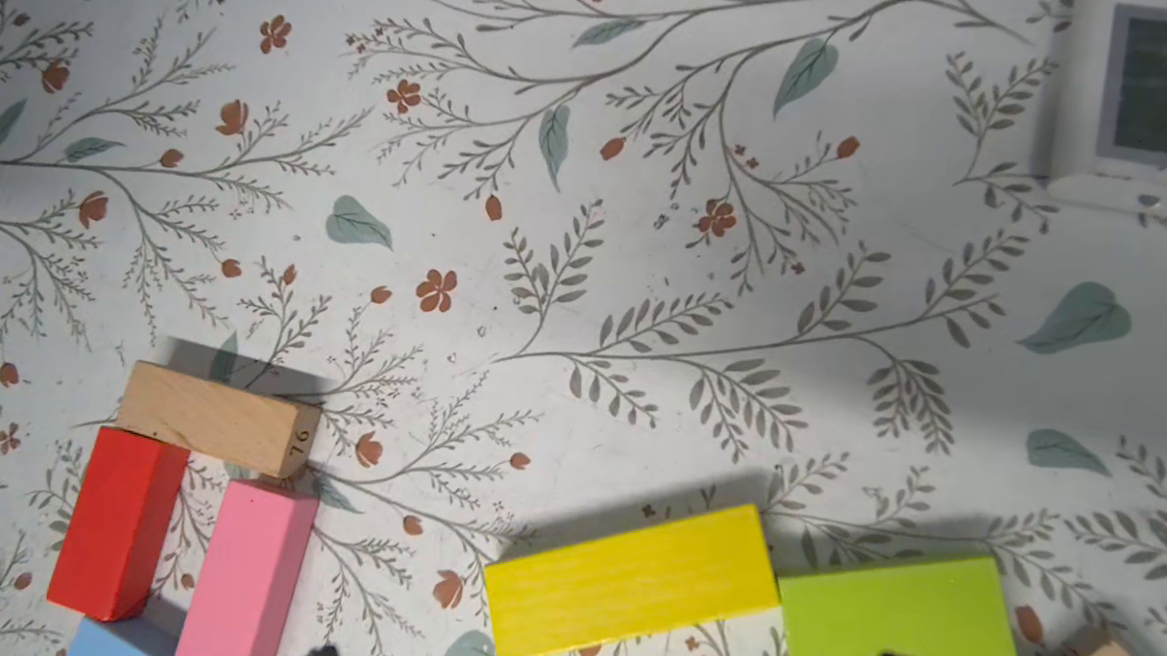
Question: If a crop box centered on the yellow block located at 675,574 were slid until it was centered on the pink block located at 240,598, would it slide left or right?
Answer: left

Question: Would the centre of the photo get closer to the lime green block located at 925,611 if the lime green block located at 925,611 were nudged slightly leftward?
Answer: yes

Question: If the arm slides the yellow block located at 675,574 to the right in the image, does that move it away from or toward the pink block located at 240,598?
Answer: away from

